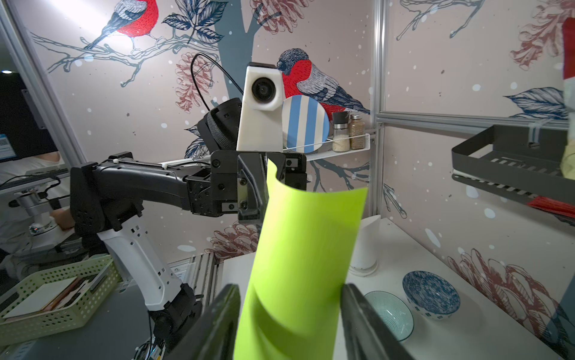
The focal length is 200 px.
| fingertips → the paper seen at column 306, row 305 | 13 mm |
